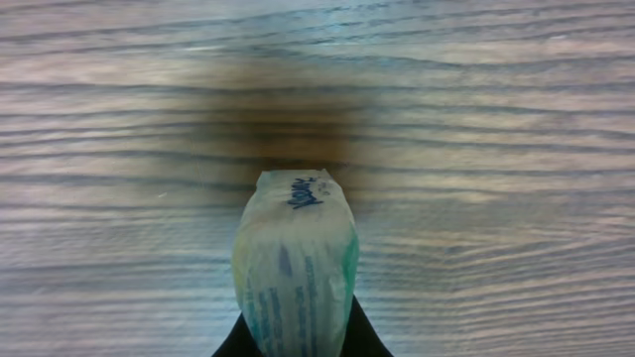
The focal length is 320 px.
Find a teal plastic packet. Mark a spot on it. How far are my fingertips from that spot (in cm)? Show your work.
Where the fingertips would meet: at (313, 294), depth ≈ 9.5 cm
Teal plastic packet: at (296, 244), depth ≈ 6.7 cm
Forward = object depth - fingertip depth = 6.7 - 9.5 = -2.8 cm
Right of the fingertips ≈ -0.4 cm
Down from the fingertips ≈ -2.1 cm
Total distance = √(forward² + right² + down²) = √((-2.8)² + (-0.4)² + (-2.1)²) = 3.5 cm
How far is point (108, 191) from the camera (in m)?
0.112
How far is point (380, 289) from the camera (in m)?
0.125
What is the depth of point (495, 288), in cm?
12.7
